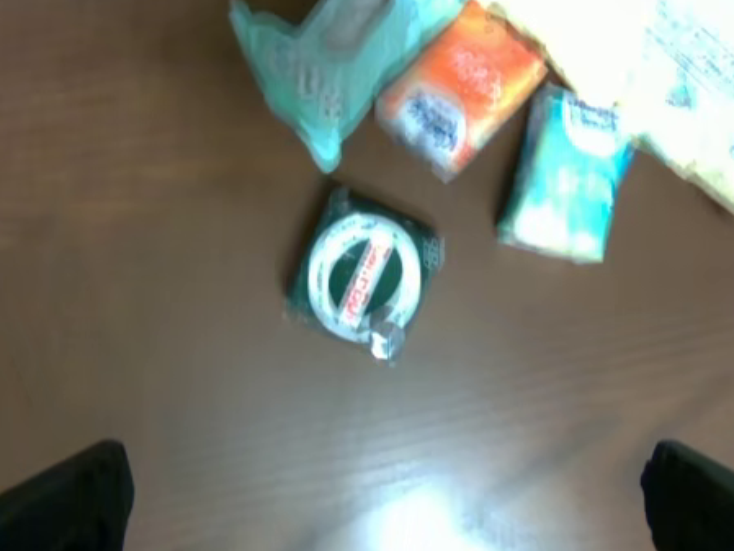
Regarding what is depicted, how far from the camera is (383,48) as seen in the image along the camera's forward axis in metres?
0.248

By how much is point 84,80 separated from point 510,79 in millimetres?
213

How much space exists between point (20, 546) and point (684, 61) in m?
0.296

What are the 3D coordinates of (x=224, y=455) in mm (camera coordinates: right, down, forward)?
(-76, 96, 283)

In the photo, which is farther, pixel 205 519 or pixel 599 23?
pixel 205 519

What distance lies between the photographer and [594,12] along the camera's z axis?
255 mm

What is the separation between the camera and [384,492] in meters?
0.288

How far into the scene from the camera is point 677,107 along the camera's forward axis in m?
0.252

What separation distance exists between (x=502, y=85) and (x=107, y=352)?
0.785ft

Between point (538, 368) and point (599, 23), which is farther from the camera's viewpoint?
point (538, 368)

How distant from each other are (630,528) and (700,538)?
0.264 m

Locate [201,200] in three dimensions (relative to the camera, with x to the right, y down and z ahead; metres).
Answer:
(-0.085, -0.039, 0.278)

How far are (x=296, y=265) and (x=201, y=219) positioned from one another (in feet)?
0.178

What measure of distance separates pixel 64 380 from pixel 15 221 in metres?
0.085

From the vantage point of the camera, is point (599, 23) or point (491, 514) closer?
point (599, 23)

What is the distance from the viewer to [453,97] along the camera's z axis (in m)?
0.251

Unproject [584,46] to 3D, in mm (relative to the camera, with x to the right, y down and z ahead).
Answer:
(108, -114, 261)

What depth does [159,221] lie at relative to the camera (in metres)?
0.278

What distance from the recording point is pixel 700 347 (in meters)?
0.296

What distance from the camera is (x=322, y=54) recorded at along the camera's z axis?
9.57 inches

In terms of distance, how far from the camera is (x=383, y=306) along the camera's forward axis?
0.856 ft
